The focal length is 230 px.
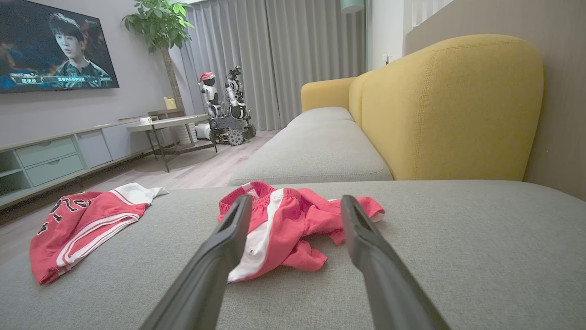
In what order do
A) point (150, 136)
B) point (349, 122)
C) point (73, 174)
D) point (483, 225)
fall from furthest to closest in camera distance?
point (150, 136) → point (73, 174) → point (349, 122) → point (483, 225)

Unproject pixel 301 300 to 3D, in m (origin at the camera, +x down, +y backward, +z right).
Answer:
(0.126, -0.243, 0.008)

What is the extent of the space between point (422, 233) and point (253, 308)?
24.2 cm

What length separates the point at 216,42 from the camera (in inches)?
143.30

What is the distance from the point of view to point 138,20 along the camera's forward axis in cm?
277.2

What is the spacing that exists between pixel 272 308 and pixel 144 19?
3.89 m

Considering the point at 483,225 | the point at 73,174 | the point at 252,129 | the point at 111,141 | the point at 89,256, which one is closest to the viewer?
the point at 483,225

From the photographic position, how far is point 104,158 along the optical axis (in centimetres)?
212.4

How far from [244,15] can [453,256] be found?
13.931 feet

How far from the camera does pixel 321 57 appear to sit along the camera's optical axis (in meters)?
3.45

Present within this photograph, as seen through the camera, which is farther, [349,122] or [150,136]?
[150,136]

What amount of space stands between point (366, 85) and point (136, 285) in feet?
4.93

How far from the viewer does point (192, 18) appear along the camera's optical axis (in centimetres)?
355.8

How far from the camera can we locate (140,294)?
11.01 inches

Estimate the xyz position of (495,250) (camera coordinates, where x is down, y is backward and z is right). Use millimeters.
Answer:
(82, -271, 249)

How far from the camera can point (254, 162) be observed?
849 mm

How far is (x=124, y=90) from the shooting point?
270.7 cm

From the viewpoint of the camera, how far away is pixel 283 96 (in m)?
3.77

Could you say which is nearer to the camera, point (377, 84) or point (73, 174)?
point (377, 84)

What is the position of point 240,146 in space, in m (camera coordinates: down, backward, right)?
(-0.495, -2.966, -0.693)

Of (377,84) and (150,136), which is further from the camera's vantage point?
(150,136)

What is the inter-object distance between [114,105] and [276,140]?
8.442 ft

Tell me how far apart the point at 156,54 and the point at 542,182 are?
420.9 cm
